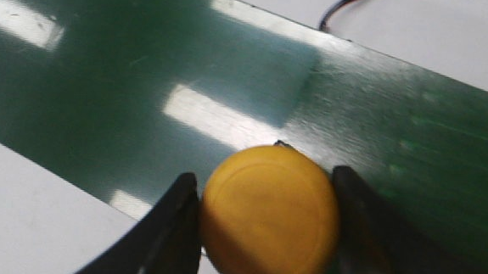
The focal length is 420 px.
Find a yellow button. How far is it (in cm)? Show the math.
Pixel: (270, 215)
Endpoints: (200, 220), (338, 220)
Span in pixels = 338 − 200 = 138 px
Actual span ≈ 3.4 cm
Distance from the camera = focal length × actual span ÷ span in pixels = 420 × 3.4 ÷ 138 = 10.3 cm
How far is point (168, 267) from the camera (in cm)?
7.9
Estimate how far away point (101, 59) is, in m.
0.276
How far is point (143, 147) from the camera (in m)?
0.257
